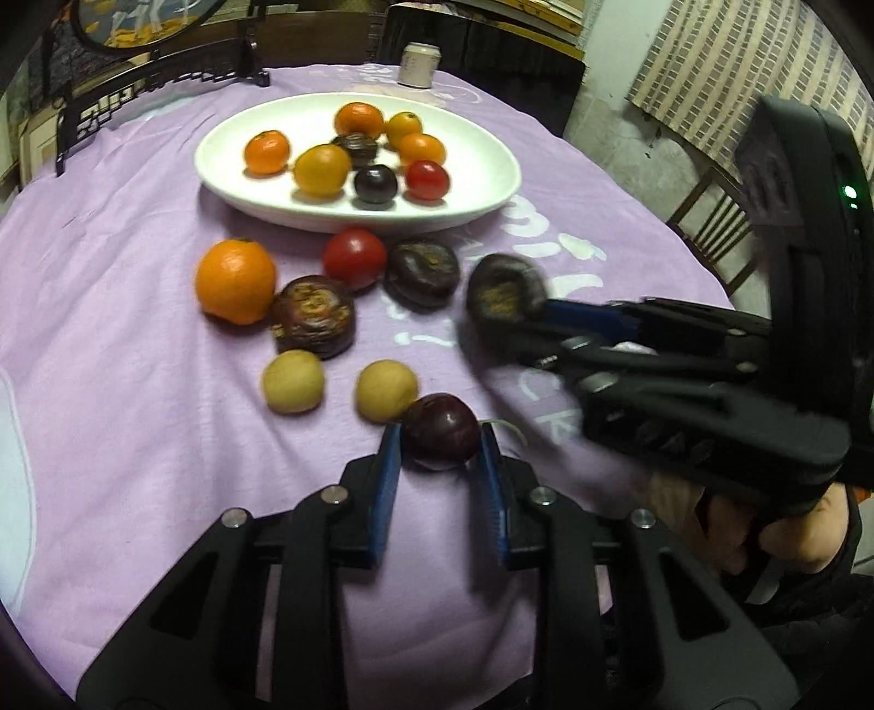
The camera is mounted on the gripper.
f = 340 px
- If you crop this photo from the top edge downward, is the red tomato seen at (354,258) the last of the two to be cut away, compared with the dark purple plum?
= no
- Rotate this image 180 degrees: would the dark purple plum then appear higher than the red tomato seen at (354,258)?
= yes
